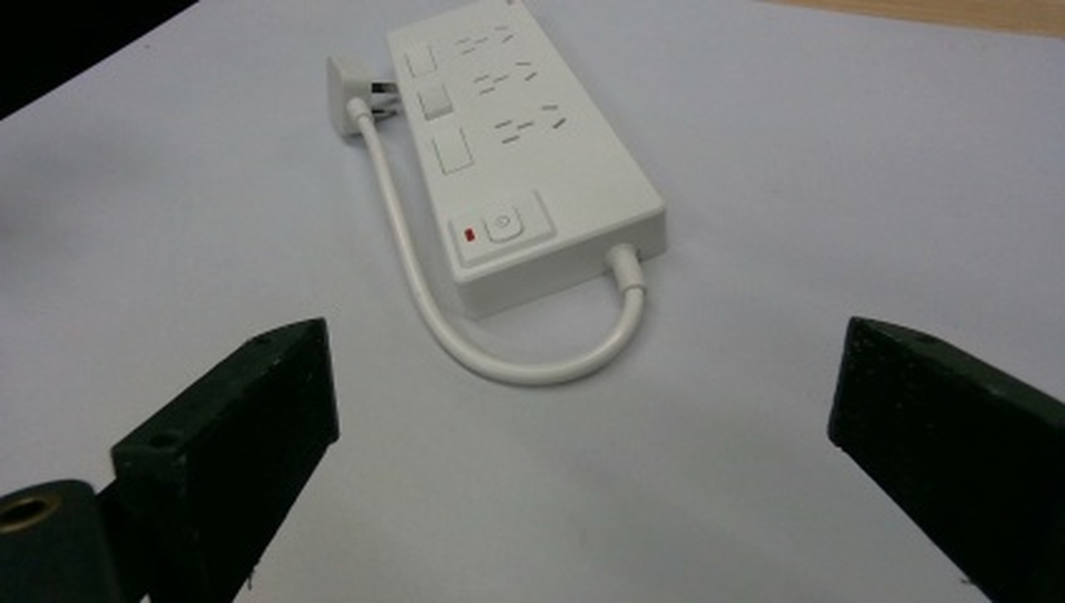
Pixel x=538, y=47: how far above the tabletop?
about 25mm

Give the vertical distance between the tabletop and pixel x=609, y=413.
about 0mm

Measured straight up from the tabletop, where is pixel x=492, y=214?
about 27mm

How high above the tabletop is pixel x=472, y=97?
about 25mm

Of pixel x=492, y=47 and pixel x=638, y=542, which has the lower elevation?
pixel x=638, y=542

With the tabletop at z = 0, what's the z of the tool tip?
about 81mm

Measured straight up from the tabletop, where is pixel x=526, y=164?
about 25mm

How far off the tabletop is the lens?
about 175mm

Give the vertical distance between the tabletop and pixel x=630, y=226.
about 22mm

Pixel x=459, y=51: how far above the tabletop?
about 25mm

